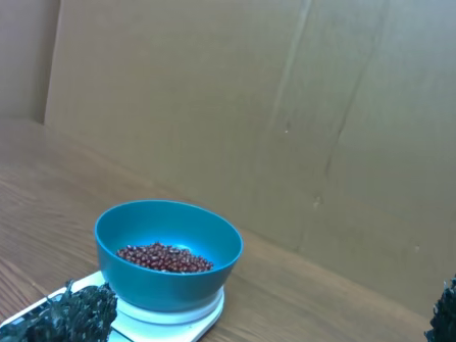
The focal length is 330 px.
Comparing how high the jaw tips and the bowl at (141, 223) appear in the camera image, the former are lower.
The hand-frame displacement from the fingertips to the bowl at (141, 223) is 18.4 cm to the left, 16.1 cm down and 30.5 cm forward.
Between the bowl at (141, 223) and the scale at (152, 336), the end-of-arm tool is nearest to the scale.
